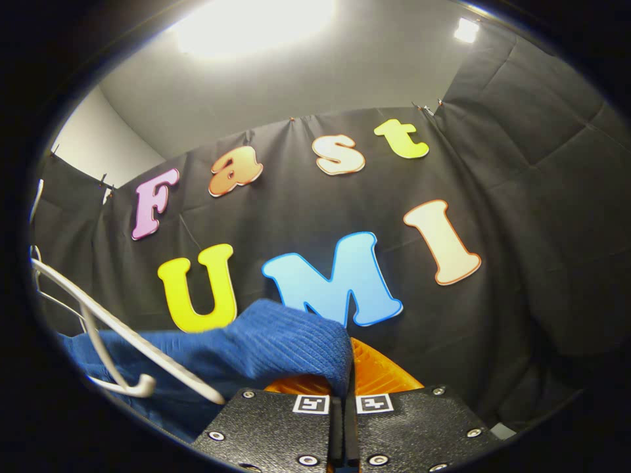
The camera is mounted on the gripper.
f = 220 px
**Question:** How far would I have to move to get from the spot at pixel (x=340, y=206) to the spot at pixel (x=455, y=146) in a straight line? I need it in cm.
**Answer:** about 60.7 centimeters

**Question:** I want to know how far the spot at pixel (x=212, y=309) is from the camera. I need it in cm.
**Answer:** about 52.4 centimeters

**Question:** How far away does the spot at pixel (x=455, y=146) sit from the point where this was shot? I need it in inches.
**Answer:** about 26.4 inches

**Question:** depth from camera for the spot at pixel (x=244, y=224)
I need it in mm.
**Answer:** about 632 millimeters

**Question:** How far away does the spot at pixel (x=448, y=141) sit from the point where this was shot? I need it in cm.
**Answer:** about 70.2 centimeters

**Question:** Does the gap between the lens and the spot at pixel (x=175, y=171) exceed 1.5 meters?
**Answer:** no

